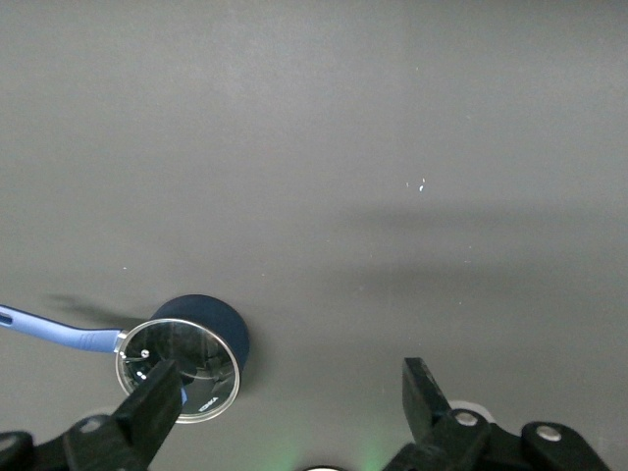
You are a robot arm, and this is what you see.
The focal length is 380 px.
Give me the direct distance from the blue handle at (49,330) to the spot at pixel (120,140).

270 mm.

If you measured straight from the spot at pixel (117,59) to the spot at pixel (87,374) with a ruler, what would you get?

494 mm.

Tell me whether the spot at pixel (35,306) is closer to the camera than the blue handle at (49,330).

No.

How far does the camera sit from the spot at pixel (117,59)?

478 mm.

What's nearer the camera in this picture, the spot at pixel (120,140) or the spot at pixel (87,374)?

The spot at pixel (120,140).

